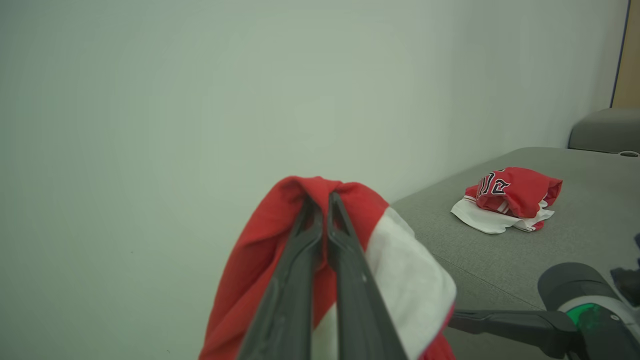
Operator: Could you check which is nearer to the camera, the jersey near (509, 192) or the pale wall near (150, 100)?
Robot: pale wall
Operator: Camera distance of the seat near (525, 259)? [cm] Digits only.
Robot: 42.7
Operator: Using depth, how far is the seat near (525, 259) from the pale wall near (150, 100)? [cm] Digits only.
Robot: 72.4
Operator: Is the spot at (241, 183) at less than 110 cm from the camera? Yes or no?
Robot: yes
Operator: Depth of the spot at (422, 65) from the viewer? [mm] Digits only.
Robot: 700
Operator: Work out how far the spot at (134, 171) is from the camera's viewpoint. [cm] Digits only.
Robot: 41.8
